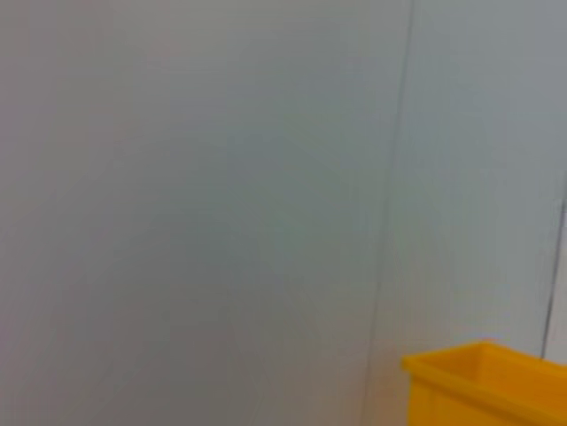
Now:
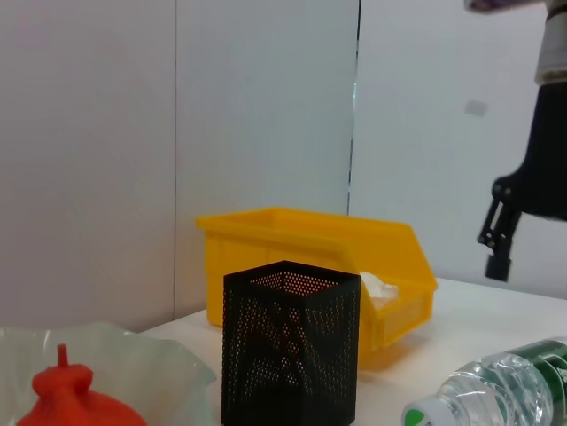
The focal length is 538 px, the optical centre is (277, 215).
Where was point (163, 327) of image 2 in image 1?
out of view
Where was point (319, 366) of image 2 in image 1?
out of view
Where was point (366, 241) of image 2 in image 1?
out of view
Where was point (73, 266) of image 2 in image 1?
[269, 409]
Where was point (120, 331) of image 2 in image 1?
out of view
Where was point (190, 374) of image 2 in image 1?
out of view
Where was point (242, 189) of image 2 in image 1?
[440, 313]
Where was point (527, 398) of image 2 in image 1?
out of view
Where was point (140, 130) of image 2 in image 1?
[347, 254]
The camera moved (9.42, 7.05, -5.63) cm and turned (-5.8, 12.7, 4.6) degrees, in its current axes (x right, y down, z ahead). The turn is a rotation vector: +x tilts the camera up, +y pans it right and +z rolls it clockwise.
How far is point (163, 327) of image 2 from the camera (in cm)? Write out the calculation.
In image 1: out of view, so can't triangulate
Depth ~ 58.2 cm
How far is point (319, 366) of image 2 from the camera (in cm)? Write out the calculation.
In image 1: out of view, so can't triangulate
Depth ~ 35.7 cm
